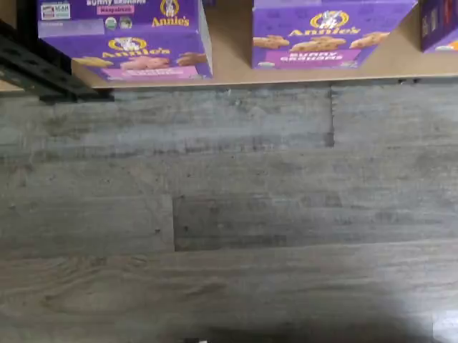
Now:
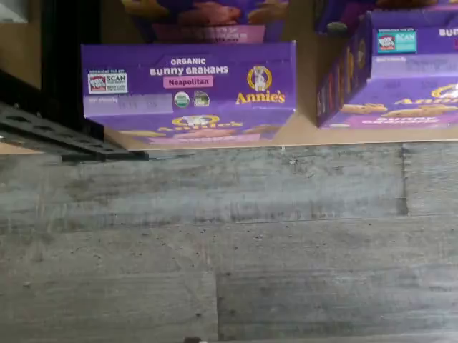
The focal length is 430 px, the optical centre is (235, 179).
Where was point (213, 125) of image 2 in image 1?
[146, 51]
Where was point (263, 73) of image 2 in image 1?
[172, 3]
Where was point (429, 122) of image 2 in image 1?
[336, 59]
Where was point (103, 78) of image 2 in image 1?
[52, 7]
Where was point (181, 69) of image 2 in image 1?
[110, 0]
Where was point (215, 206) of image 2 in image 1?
[172, 141]
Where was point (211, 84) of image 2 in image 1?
[132, 11]
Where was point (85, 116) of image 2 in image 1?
[39, 36]
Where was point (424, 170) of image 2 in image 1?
[348, 108]
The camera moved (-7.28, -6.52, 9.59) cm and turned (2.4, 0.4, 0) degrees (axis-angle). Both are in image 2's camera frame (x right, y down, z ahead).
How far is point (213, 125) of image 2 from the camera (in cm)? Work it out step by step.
Match in image 1: (146, 51)
Lens distortion: small
Corrected for the turn = (146, 51) rotated by (-2.4, -0.4, 0) degrees = (144, 70)
Disparity in x = 144 - 213 = -69 px
Pixels from centre = 144 - 235 = -91 px
Depth = (focal length * move right - pixels from centre * move ahead) / disparity = (430 * (-7.28) - (-91) * 9.59) / (-69) = (-3130.4 - (-872.69)) / (-69) = -2257.71 / (-69) = 32.7 cm
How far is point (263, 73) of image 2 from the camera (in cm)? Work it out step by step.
Match in image 1: (172, 3)
Lens distortion: small
Corrected for the turn = (172, 3) rotated by (-2.4, -0.4, 0) degrees = (170, 24)
Disparity in x = 170 - 263 = -93 px
Pixels from centre = 170 - 235 = -65 px
Depth = (focal length * move right - pixels from centre * move ahead) / disparity = (430 * (-7.28) - (-65) * 9.59) / (-93) = (-3130.4 - (-623.35)) / (-93) = -2507.05 / (-93) = 27.0 cm
